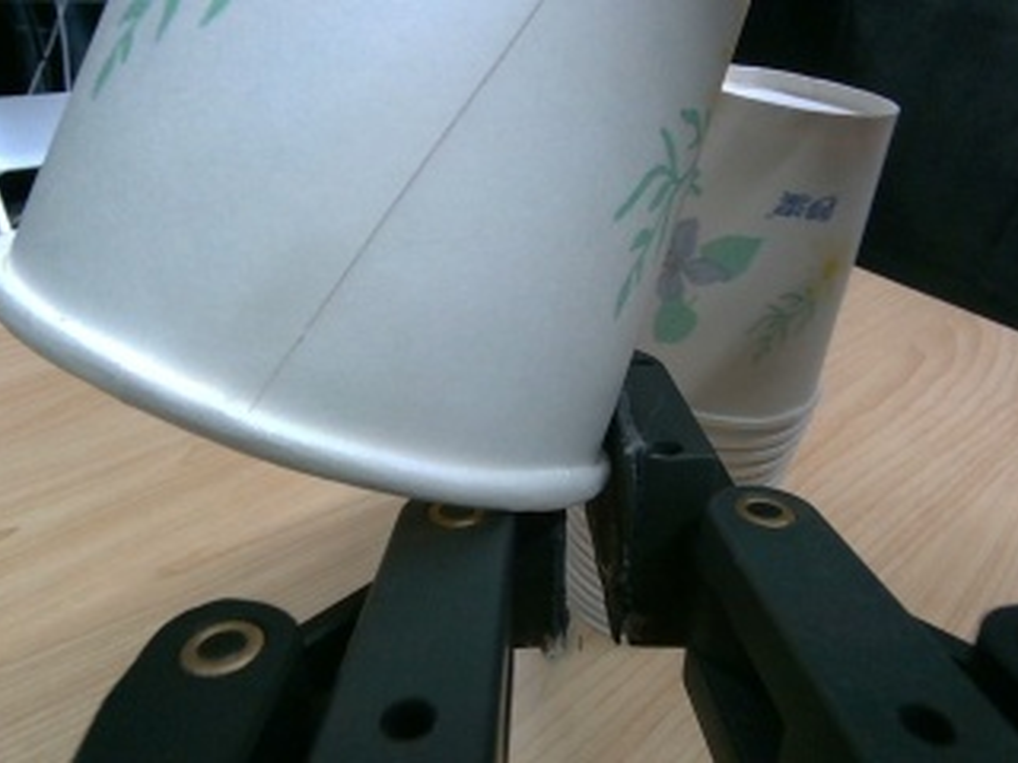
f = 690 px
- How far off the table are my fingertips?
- 14 centimeters
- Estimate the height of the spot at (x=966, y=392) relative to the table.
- 0 centimeters
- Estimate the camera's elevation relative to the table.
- 21 centimeters
